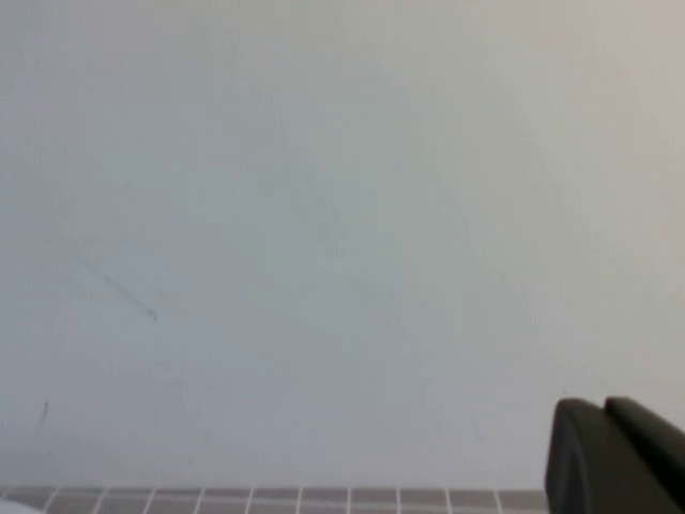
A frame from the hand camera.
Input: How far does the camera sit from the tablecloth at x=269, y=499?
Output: About 25.6 in.
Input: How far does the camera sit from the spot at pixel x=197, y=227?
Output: About 23.2 in.
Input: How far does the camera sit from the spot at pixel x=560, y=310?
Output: About 23.9 in.
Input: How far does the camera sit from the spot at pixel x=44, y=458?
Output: About 26.0 in.
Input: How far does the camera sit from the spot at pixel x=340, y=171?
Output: About 22.3 in.
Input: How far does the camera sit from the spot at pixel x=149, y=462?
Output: About 25.9 in.
